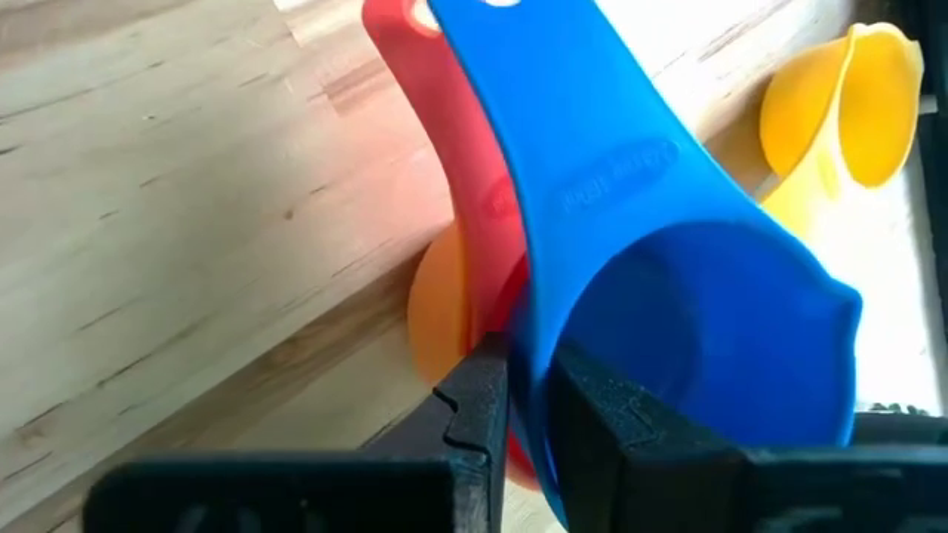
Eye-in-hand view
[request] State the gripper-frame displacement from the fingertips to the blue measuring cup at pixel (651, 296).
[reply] I'd say 3.1cm to the right, 0.7cm up and 1.3cm forward.
